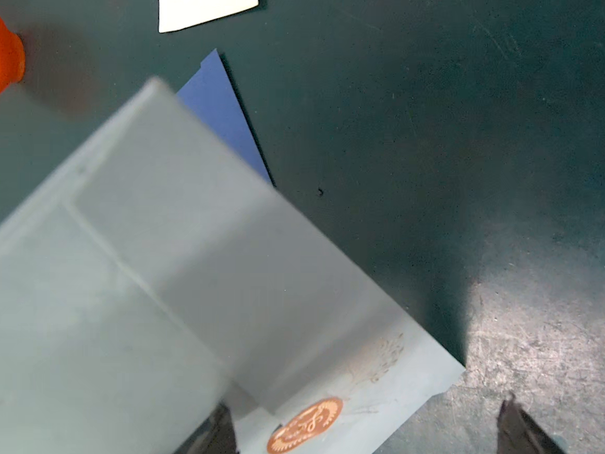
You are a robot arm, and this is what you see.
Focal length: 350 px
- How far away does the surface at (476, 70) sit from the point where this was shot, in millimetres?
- About 183 mm.
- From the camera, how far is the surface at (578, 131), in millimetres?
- The depth is 158 mm.
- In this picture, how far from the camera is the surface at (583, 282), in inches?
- Estimated at 6 in.
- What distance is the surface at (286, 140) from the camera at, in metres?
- The camera is 0.26 m from the surface at (286, 140).
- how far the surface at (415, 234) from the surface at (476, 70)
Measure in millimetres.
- It's about 94 mm.
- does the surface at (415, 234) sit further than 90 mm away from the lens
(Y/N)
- Y
